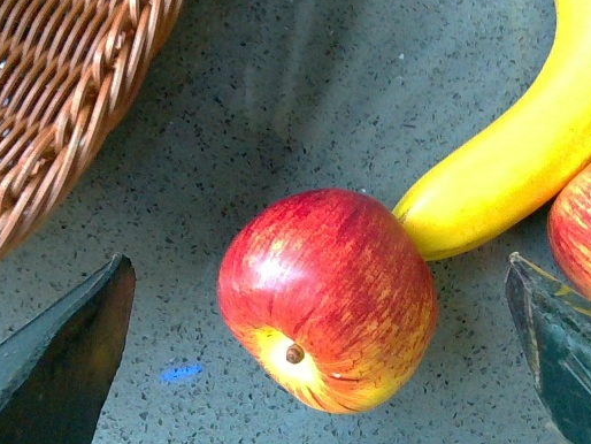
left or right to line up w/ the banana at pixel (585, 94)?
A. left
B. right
B
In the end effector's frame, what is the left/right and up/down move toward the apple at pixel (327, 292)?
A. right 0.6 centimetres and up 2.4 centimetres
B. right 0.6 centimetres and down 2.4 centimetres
B
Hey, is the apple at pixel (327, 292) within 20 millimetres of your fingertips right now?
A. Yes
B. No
B
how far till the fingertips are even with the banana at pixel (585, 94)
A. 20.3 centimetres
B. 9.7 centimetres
B
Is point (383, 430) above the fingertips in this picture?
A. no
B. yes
A
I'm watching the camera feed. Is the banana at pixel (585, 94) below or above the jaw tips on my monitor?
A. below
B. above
B
